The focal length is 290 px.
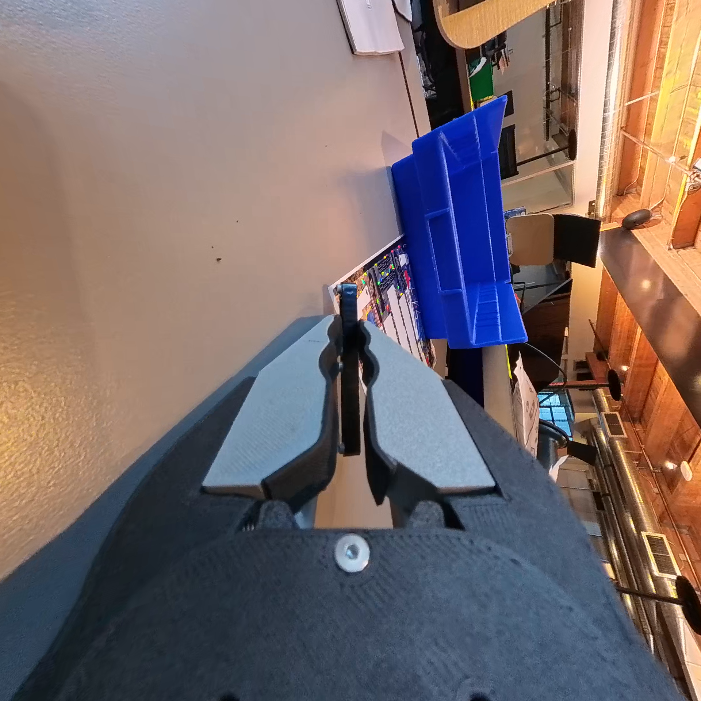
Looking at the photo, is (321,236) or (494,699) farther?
(321,236)

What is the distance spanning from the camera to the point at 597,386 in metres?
3.997

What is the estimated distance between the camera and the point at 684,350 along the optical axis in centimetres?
360.9

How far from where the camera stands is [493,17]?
352 mm

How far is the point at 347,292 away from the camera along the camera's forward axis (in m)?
0.142

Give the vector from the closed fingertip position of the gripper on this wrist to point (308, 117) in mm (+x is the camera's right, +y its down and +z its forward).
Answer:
(-22, -112, 6)

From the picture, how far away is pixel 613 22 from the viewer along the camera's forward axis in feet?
13.721

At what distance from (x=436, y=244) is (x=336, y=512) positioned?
249 mm

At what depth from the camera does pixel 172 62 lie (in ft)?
0.295

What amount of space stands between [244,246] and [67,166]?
0.163ft

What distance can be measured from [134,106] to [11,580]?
10.9 centimetres

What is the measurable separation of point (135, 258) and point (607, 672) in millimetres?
116

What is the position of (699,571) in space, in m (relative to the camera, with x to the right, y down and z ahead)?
(5.331, 3.384, 4.494)

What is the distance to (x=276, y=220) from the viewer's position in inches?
5.00

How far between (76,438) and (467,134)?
0.359 metres

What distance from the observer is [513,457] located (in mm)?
71

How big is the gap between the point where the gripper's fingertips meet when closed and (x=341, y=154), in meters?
0.119

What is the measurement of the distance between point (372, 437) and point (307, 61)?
0.205m

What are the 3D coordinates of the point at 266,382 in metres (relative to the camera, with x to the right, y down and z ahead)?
(-0.027, 0.010, 0.093)

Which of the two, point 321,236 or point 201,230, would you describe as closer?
point 201,230

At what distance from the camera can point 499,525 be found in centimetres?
5.7

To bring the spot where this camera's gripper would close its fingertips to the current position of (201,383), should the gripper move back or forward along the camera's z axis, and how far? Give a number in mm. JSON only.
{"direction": "back", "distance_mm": 65}

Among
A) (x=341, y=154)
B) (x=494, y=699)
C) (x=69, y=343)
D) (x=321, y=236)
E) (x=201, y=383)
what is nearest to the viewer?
(x=494, y=699)

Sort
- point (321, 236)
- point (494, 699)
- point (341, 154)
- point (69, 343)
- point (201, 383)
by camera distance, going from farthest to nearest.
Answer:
1. point (341, 154)
2. point (321, 236)
3. point (201, 383)
4. point (69, 343)
5. point (494, 699)

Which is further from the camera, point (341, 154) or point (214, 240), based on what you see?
point (341, 154)

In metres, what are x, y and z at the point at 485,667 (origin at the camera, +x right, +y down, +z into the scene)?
(0.018, 0.042, 0.039)

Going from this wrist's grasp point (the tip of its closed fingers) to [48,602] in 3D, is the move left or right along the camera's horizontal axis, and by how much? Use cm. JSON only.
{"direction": "left", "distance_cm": 5.6}
